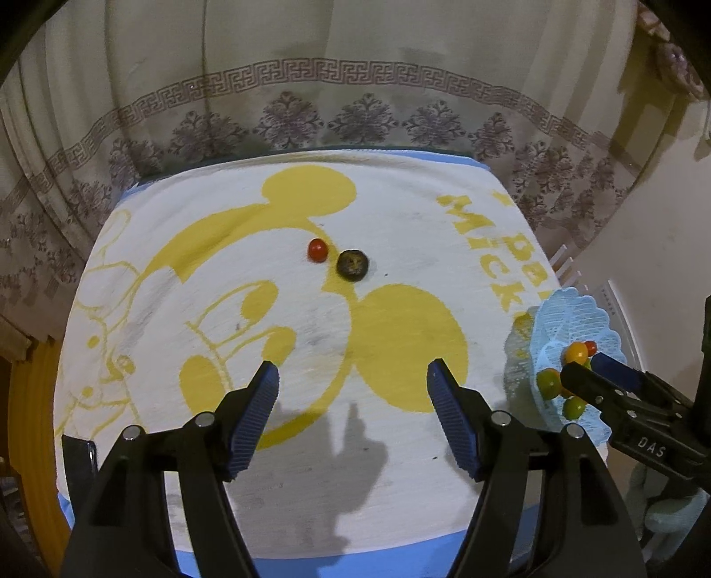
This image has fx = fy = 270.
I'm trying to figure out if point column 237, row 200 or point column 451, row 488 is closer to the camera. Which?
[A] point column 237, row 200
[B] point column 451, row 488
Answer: B
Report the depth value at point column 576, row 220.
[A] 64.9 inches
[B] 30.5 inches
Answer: B
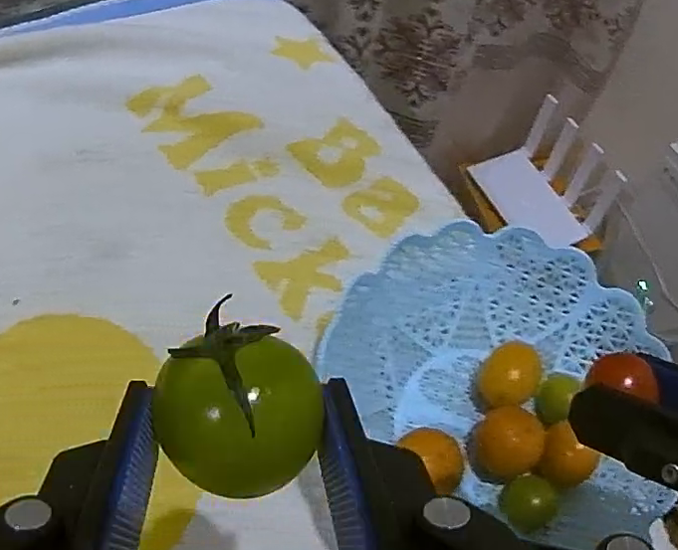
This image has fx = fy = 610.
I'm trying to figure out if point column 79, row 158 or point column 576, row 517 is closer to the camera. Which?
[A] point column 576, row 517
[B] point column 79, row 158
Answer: A
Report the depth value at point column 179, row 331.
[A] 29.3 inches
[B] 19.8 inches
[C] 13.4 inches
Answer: C
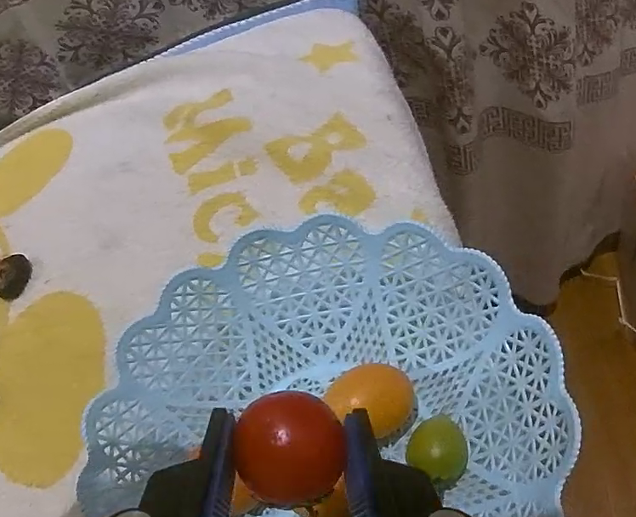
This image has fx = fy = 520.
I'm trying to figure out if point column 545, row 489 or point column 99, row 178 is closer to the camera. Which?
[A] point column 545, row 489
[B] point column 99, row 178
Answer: A
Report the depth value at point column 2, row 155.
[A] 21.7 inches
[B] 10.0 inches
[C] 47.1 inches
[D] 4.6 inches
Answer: A
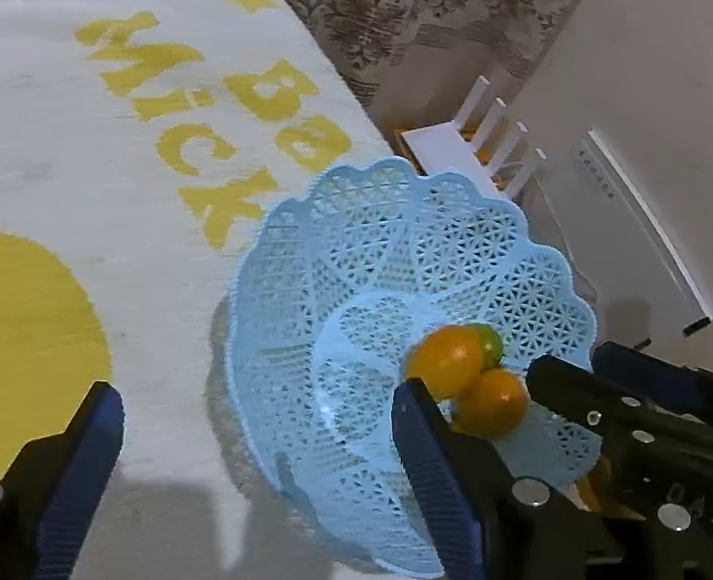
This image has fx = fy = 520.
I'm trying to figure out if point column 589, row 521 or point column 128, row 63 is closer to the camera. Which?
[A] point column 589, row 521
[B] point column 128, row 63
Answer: A
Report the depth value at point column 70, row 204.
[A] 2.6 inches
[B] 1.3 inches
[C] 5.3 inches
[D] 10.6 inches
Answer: D
